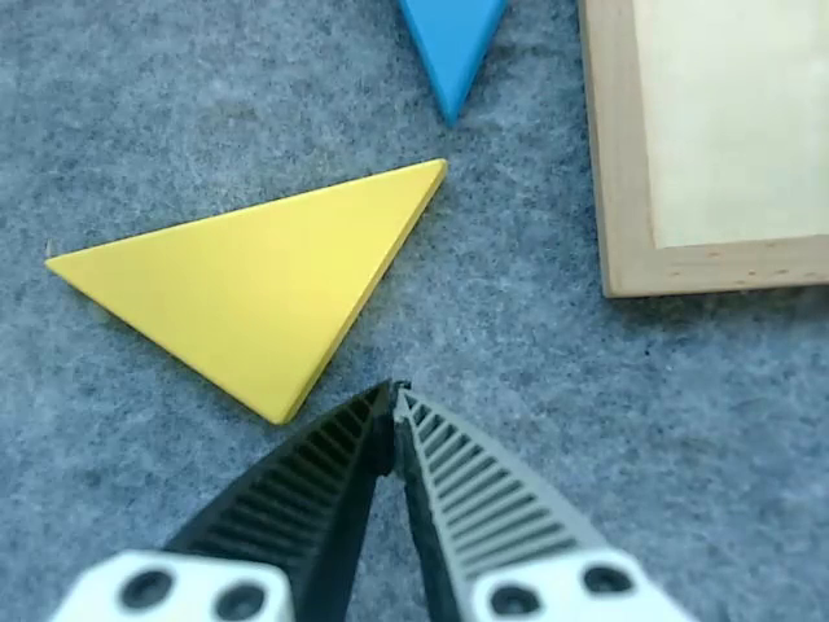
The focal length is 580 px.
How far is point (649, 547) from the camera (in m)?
0.122
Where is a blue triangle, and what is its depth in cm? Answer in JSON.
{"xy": [448, 33], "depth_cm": 12.4}
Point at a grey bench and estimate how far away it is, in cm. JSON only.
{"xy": [130, 79], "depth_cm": 14.0}
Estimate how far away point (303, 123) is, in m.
0.135
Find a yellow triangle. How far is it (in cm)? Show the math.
Pixel: (258, 285)
Edges: (245, 209), (296, 409)
Apparent span = √((296 - 245)² + (409 - 209)²) = 206 px
Real span ≈ 4.4 cm
Distance from the camera = focal length × real span / apparent span = 580 × 4.4 / 206 = 12.4 cm
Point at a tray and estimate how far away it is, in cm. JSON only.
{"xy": [615, 157], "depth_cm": 11.9}
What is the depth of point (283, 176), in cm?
13.4
